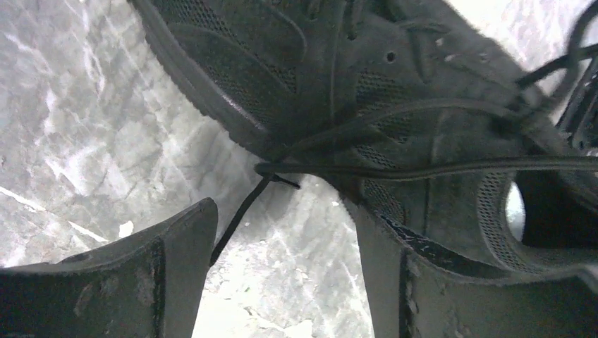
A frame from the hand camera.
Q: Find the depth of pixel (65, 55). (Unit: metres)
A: 0.130
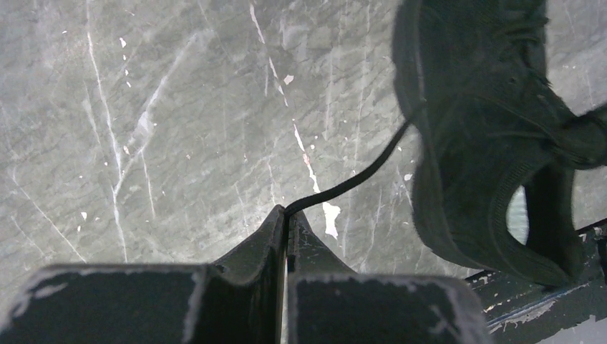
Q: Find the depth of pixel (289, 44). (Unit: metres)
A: 0.251
